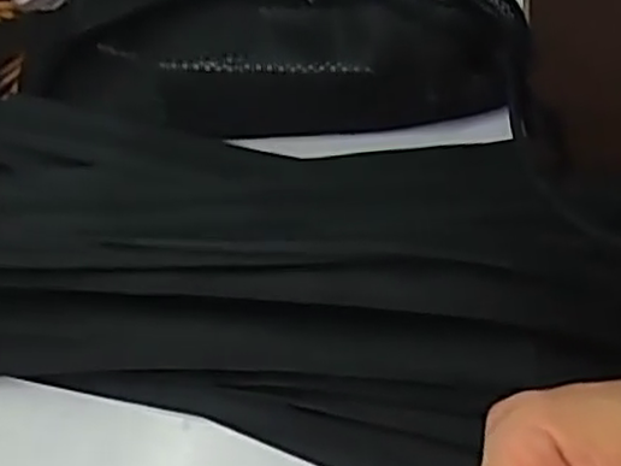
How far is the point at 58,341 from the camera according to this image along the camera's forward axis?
397 millimetres

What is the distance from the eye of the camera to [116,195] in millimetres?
446

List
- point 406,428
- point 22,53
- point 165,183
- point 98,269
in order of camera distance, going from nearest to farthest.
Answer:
point 406,428 → point 98,269 → point 165,183 → point 22,53

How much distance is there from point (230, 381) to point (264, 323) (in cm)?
2.9

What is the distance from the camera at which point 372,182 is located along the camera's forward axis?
43.9 centimetres

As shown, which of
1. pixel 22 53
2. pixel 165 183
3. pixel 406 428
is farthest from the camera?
pixel 22 53

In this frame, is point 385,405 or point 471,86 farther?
point 471,86

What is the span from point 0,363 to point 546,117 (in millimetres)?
307

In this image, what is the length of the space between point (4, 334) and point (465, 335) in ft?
0.699

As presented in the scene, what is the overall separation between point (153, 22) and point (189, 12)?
0.072 ft

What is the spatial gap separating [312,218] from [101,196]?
11.5 centimetres

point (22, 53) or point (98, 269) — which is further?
point (22, 53)

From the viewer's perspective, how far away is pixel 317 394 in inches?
14.64

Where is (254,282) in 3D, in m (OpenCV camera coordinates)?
(-0.026, 0.022, 0.396)

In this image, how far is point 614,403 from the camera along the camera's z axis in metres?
0.259

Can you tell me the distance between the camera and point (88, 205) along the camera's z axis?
445 mm

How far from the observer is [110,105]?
1.495 feet

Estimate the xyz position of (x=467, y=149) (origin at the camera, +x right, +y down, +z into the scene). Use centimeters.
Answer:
(8.7, -4.6, 44.8)

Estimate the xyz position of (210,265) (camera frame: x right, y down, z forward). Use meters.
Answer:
(-0.048, 0.014, 0.404)

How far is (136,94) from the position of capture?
451 millimetres

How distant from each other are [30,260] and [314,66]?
0.171 metres

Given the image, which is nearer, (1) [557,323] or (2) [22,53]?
(1) [557,323]

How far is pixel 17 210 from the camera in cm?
44.2
